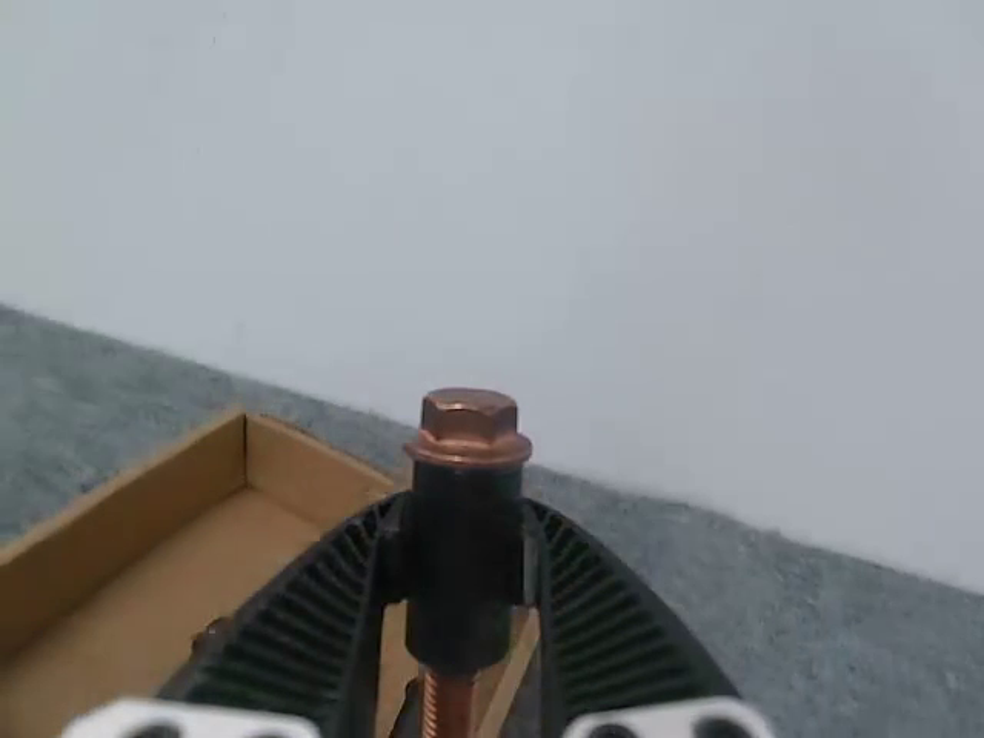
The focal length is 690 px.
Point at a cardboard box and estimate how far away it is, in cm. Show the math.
Pixel: (111, 585)
Edge pixels: (112, 480), (206, 623)
Apparent span = √((206 − 112)² + (623 − 480)²) = 171 px
Actual span ≈ 6.2 cm
Distance = focal length × actual span / apparent span = 690 × 6.2 / 171 = 25.0 cm
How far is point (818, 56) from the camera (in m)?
0.270
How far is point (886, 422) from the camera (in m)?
0.350
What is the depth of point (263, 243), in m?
0.330
